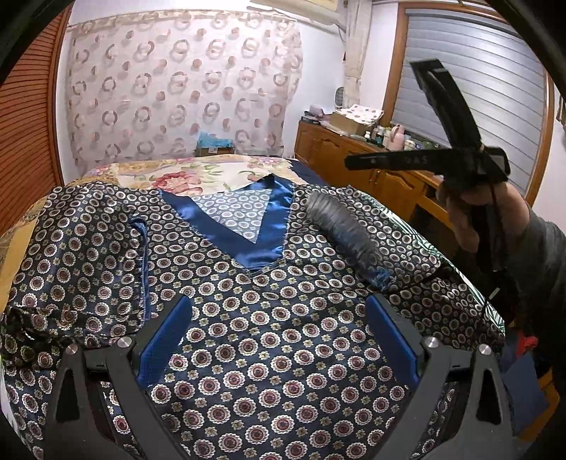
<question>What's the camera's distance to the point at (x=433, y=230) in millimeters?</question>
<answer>1170</answer>
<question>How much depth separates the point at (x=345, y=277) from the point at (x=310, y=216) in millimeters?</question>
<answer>84</answer>
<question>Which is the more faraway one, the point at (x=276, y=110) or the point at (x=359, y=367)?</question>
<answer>point at (x=276, y=110)</answer>
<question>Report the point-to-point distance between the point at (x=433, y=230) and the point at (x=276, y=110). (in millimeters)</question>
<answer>1702</answer>
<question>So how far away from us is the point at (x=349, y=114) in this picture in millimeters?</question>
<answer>1620</answer>
